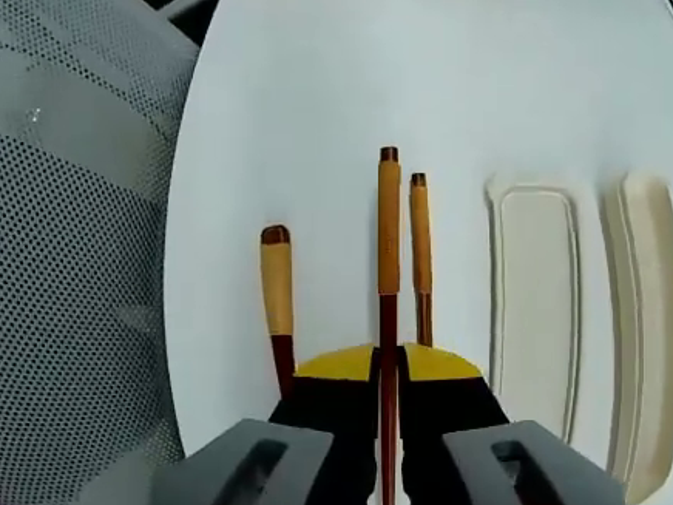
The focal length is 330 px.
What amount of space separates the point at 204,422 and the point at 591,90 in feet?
1.127

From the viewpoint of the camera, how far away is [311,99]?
18.3 centimetres

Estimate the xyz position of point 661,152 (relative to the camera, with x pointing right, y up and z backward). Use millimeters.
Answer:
(254, 67, -151)

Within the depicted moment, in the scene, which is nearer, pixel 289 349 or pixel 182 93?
pixel 289 349

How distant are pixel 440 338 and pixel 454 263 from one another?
0.040 metres

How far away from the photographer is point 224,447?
0.057 m

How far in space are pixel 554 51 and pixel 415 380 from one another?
25.1 centimetres

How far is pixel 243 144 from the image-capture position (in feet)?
0.601

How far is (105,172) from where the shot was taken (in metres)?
0.166

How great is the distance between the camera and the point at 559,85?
168mm

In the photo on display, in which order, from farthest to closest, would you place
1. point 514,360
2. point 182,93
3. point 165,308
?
1. point 182,93
2. point 165,308
3. point 514,360

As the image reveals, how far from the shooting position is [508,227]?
0.522 ft

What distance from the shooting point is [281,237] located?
0.545ft

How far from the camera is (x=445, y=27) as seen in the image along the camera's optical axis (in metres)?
0.184

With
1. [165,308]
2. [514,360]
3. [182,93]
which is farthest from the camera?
[182,93]

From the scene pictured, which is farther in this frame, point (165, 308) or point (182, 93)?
point (182, 93)

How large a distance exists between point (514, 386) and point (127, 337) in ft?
0.750

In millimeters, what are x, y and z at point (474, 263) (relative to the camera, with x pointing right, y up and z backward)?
(71, -7, -159)

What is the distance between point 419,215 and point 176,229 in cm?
13.9

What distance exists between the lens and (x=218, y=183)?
0.181 meters

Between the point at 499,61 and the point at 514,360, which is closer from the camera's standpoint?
the point at 514,360

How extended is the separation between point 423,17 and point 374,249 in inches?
6.86

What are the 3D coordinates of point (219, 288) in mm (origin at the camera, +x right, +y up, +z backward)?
(-64, -21, -172)
